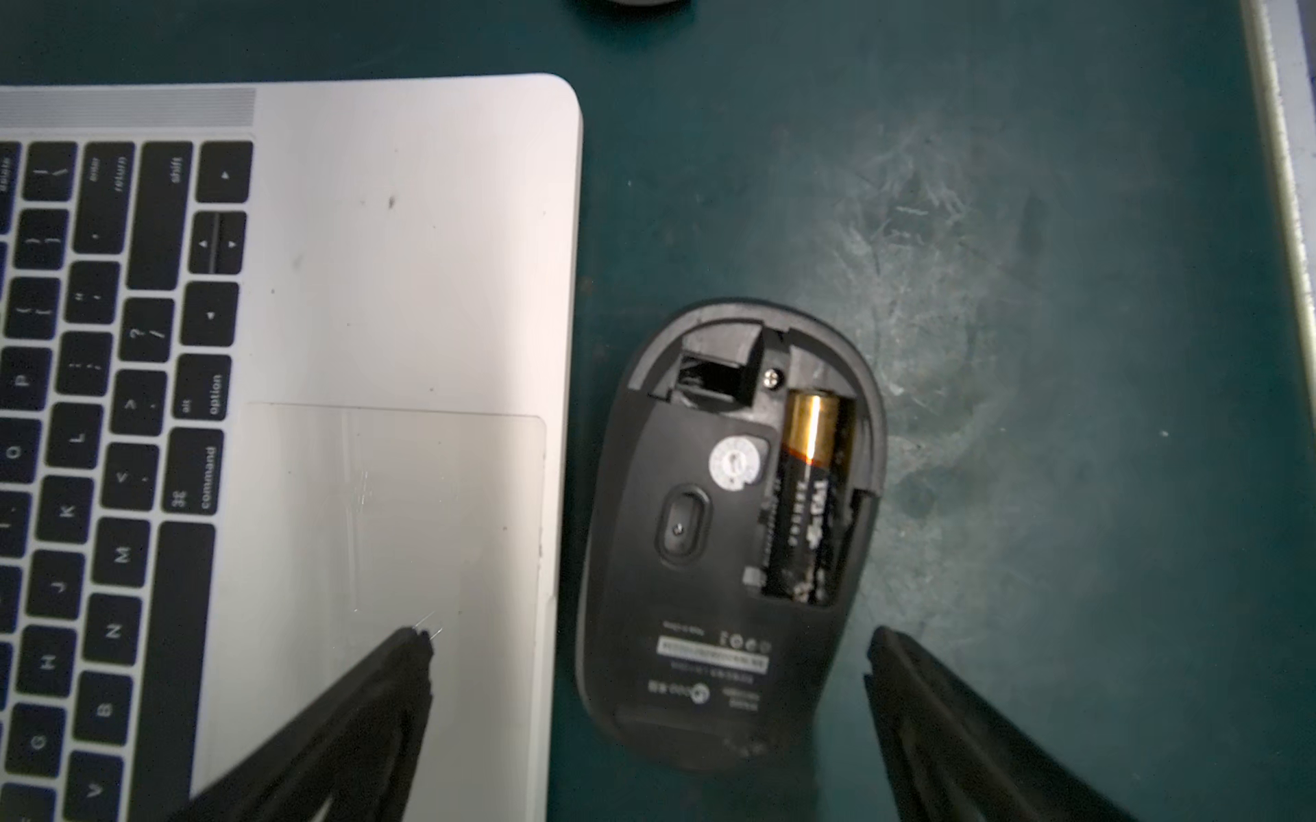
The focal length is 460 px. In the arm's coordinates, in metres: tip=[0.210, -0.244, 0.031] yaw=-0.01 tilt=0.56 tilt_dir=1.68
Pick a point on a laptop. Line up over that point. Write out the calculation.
Laptop: at (399, 285)
Going straight down, the gripper lands at: (651, 659)
Error right in the image ~ -0.069 m
Error up in the image ~ 0.081 m
Image right, in the arm's axes = (cos(yaw), sin(yaw)) = (cos(-0.01), sin(-0.01)) = (1.000, -0.010)
Image up, in the arm's axes = (-sin(yaw), cos(yaw)) = (0.010, 1.000)
Move = error right * image right + error up * image up = -0.069 * (1.000, -0.010) + 0.081 * (0.010, 1.000) = (-0.068, 0.082) m
Goal = tip + move = (0.210, -0.244) + (-0.068, 0.082) = (0.142, -0.162) m
Length of the move = sqrt((-0.068)**2 + 0.082**2) = 0.107 m
Lined up already (within 0.02 m)? 0.107 >= 0.02, so no
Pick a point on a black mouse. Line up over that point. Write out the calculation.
Black mouse: at (735, 532)
Going straight down, the gripper lands at: (651, 659)
Error right in the image ~ 0.018 m
Error up in the image ~ 0.025 m
Image right, in the arm's axes = (cos(yaw), sin(yaw)) = (cos(-0.01), sin(-0.01)) = (1.000, -0.010)
Image up, in the arm's axes = (-sin(yaw), cos(yaw)) = (0.010, 1.000)
Move = error right * image right + error up * image up = 0.018 * (1.000, -0.010) + 0.025 * (0.010, 1.000) = (0.018, 0.025) m
Goal = tip + move = (0.210, -0.244) + (0.018, 0.025) = (0.228, -0.219) m
Length of the move = sqrt(0.018**2 + 0.025**2) = 0.031 m
Lined up already (within 0.02 m)? 0.031 >= 0.02, so no
